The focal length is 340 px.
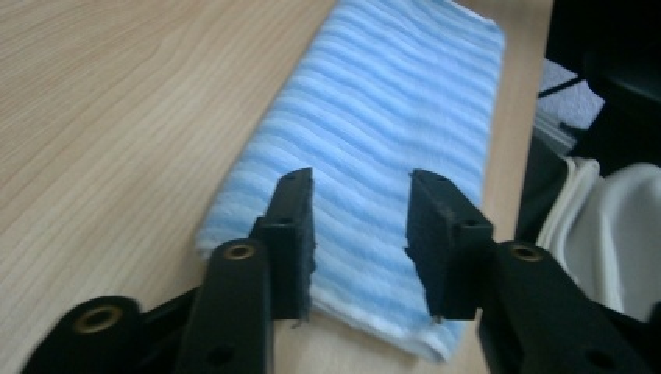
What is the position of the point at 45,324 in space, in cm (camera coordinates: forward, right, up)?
(13.8, -11.7, -5.7)

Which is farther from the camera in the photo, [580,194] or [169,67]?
[580,194]

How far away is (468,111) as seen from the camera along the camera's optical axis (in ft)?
0.850

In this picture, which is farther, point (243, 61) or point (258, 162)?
point (243, 61)

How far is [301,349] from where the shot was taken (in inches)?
6.10

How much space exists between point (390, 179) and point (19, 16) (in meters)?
0.241

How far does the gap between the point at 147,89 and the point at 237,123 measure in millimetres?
56

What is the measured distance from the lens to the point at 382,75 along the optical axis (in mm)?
249

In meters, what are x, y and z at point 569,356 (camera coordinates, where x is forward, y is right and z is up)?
(0.048, 0.034, -0.024)

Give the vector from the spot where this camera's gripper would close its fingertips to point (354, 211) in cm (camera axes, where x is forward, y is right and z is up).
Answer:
(8.1, 0.4, -0.6)

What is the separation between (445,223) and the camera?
0.258 feet

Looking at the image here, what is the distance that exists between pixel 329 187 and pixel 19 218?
0.149 m

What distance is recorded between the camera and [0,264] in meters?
0.144

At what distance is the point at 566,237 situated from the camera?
249mm

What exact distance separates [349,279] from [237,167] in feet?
0.280

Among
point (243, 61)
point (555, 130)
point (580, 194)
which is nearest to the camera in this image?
point (243, 61)

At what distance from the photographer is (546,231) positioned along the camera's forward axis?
246 mm

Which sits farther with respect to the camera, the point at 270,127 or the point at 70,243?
the point at 270,127

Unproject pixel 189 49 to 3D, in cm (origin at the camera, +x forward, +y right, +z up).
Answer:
(21.9, -9.2, 9.0)

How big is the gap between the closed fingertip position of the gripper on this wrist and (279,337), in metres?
0.081

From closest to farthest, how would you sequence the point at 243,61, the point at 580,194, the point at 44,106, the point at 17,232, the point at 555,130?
the point at 17,232 < the point at 44,106 < the point at 243,61 < the point at 580,194 < the point at 555,130

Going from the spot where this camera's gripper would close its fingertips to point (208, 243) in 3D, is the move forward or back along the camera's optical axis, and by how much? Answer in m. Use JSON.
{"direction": "forward", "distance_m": 0.046}

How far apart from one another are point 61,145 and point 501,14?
387 millimetres

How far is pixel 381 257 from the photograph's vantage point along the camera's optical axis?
18.3 cm

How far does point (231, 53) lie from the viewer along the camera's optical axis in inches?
8.92

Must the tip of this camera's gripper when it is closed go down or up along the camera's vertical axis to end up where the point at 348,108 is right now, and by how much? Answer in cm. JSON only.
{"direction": "up", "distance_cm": 6.0}

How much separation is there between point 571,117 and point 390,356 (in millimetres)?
1305
